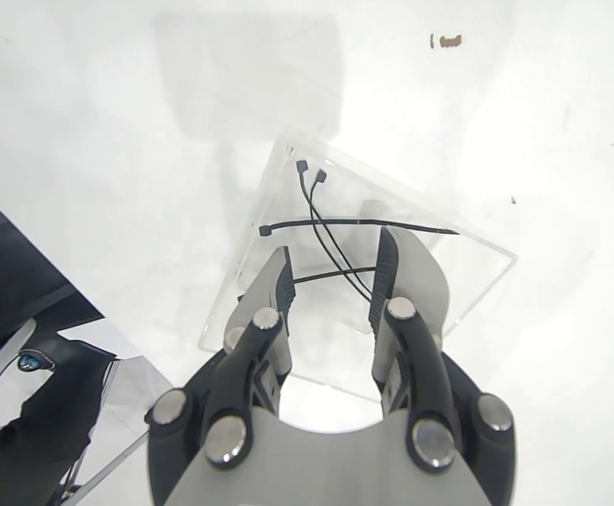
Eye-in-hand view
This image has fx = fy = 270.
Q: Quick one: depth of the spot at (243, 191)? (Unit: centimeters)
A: roughly 13 cm
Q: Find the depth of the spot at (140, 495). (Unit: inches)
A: roughly 64 in
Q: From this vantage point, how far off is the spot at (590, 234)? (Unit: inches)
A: roughly 5 in
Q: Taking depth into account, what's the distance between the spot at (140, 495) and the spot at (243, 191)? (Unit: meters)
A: roughly 2.21 m
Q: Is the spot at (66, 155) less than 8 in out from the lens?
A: yes
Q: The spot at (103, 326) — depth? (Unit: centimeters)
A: roughly 60 cm
